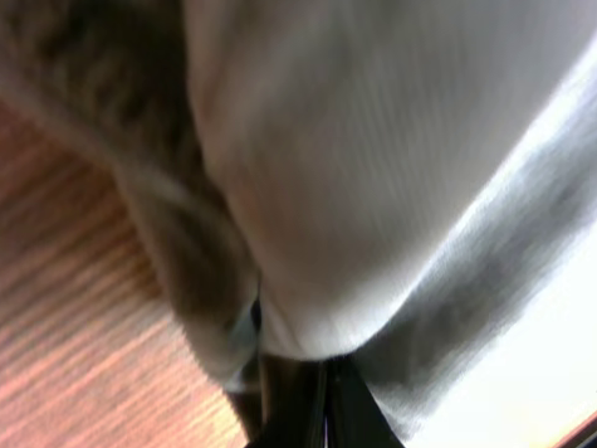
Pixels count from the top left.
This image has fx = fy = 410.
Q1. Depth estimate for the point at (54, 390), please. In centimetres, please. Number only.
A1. 9.5

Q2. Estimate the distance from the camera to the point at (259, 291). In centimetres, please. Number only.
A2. 9.2

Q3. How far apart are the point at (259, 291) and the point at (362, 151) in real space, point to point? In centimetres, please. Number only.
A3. 3.8

